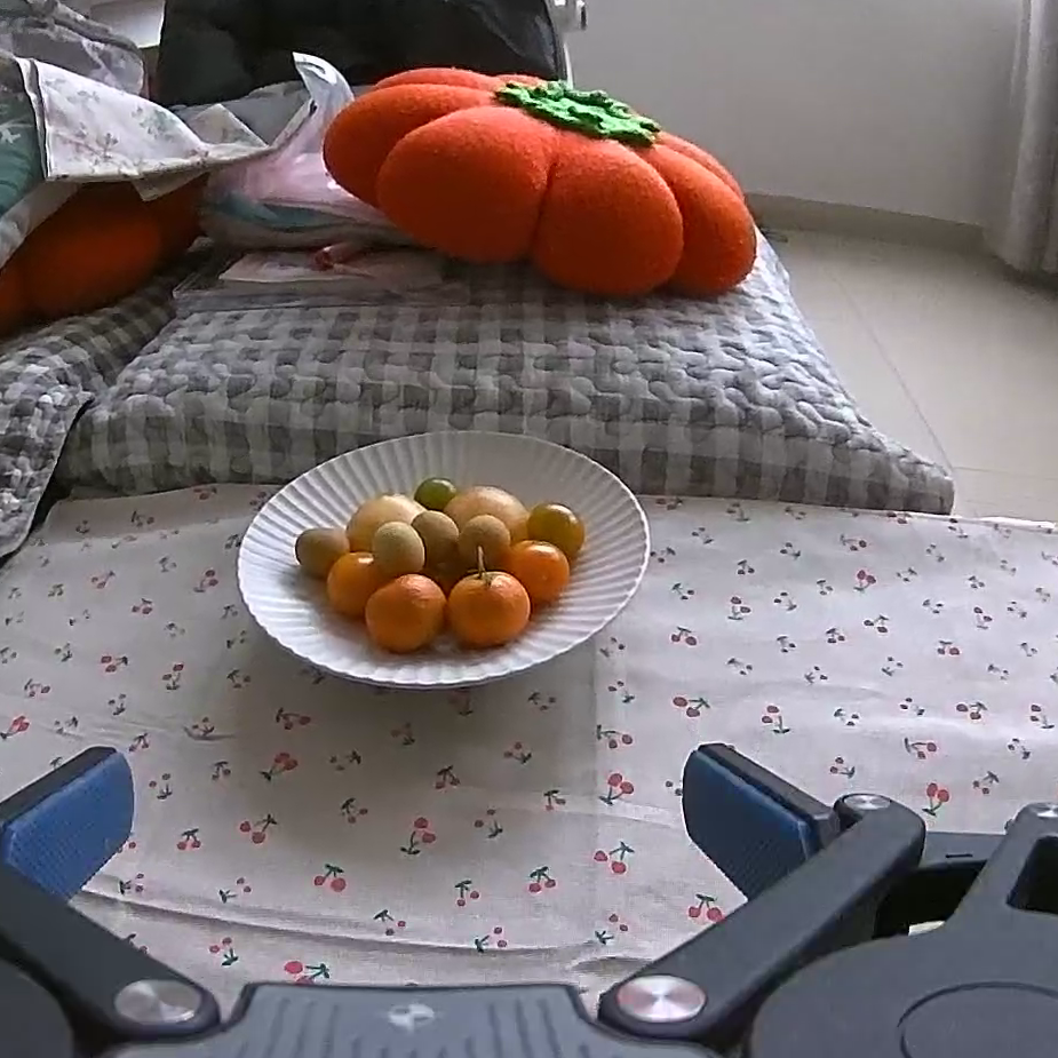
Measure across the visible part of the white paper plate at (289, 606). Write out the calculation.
Real span ≈ 20.8 cm
Edges: (238, 559), (646, 559)
Apparent span = 646 - 238 = 408 px
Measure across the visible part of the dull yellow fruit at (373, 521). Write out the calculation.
Real span ≈ 4.1 cm
Edges: (348, 539), (410, 496)
Apparent span = √((410 - 348)² + (539 - 496)²) = 75 px
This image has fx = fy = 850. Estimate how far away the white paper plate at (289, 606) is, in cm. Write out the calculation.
Depth = focal length × real span / apparent span = 850 × 20.8 / 408 = 43.3 cm
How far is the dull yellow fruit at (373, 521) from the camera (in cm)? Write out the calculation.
Depth = focal length × real span / apparent span = 850 × 4.1 / 75 = 46.5 cm
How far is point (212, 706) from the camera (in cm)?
41.6
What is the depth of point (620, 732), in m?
0.376
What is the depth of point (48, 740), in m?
0.404
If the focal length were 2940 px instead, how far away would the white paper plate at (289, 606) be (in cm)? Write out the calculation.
Depth = focal length × real span / apparent span = 2940 × 20.8 / 408 = 149.9 cm
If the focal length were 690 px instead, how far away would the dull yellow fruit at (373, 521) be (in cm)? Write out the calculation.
Depth = focal length × real span / apparent span = 690 × 4.1 / 75 = 37.7 cm
